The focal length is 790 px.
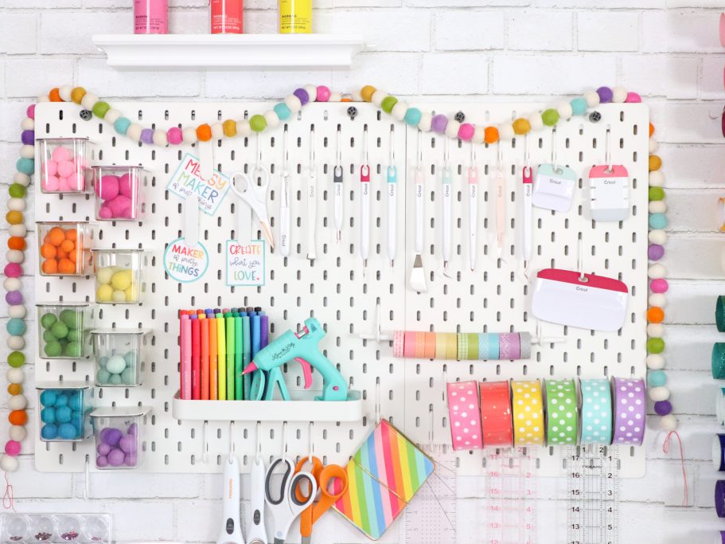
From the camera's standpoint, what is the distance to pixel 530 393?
1497 millimetres

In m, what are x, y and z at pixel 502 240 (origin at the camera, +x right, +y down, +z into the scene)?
(0.28, -0.06, 1.58)

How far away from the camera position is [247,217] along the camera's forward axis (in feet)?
5.23

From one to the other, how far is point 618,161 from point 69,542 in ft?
4.44

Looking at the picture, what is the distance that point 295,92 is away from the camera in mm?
1565

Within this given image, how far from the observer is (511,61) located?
1595 mm

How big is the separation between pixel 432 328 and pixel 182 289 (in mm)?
513

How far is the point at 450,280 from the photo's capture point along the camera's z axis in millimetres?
1586

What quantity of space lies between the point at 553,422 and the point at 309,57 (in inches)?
32.8

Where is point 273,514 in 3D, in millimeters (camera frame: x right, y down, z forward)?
(-177, 481, 1562)

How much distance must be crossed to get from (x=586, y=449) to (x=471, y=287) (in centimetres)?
40

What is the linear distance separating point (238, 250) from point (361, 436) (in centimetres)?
45

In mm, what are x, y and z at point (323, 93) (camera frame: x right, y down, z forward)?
(-78, -357, 1577)

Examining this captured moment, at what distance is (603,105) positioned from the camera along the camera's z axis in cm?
158

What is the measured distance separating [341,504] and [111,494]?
0.48 meters

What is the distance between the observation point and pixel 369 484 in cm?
157

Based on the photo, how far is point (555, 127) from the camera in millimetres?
1585

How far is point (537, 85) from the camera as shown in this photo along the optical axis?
160 cm
